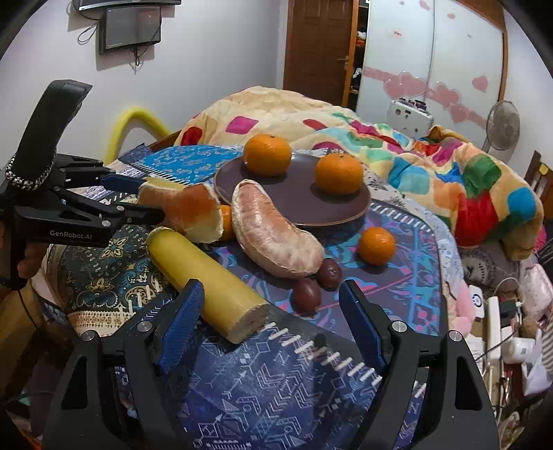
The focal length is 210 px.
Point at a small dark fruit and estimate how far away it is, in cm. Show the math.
Pixel: (329, 275)
Opposite edges: (323, 286), (336, 262)
Size in the image = √((336 − 323)² + (286 − 262)²) = 27 px
True size ≈ 2.2 cm
Depth = focal length × true size / size in the image = 210 × 2.2 / 27 = 17.1 cm
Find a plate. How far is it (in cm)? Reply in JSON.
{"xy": [294, 194], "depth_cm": 26.3}
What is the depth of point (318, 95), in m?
2.198
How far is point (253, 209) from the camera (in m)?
0.176
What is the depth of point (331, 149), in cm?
43.1
